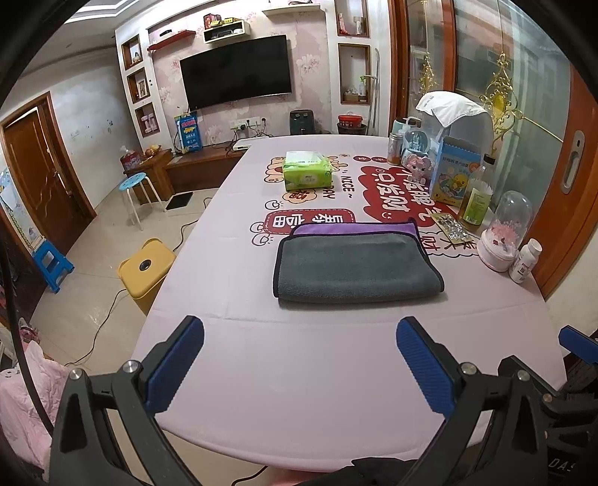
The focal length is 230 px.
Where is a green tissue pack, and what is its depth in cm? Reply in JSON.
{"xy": [307, 174], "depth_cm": 60.6}
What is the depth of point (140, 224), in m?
1.90
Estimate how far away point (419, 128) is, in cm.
61.8
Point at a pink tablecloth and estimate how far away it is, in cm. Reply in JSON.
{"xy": [299, 354], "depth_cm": 31.8}
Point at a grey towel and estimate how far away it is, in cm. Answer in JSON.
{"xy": [355, 265], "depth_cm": 41.2}
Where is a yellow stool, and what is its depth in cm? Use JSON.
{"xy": [146, 269], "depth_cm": 88.7}
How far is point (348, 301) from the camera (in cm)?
36.4
